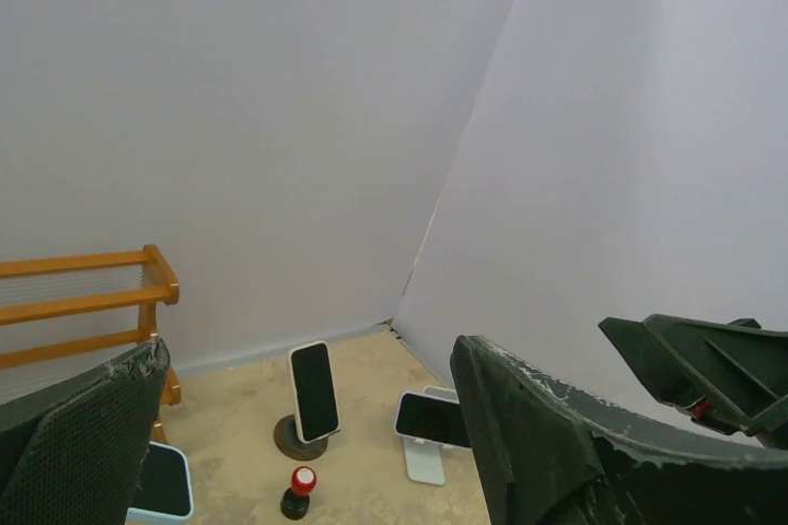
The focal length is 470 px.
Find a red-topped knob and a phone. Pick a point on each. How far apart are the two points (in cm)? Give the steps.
Red-topped knob: pixel (303, 476), depth: about 64.9 cm
Phone: pixel (309, 358), depth: about 73.3 cm
Offset in the image plane: about 14.8 cm
Depth offset = 73.3 - 64.9 = 8.4 cm
Distance = sqrt(offset in the image plane^2 + depth offset^2) = sqrt(14.8^2 + 8.4^2) = 17.0 cm
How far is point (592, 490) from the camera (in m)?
0.075
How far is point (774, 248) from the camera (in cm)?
61.1
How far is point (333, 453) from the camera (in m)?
0.786
